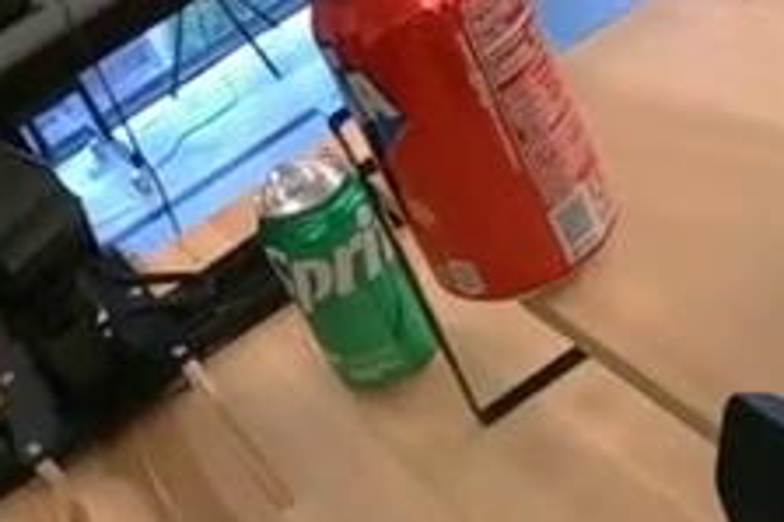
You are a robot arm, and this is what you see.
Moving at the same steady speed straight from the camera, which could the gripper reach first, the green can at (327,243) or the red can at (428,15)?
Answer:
The red can.
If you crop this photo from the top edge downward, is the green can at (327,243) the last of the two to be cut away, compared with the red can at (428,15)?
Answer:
Yes.
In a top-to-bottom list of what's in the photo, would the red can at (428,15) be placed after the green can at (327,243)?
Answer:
No.
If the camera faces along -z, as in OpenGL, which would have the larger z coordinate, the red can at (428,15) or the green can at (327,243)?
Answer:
The red can.
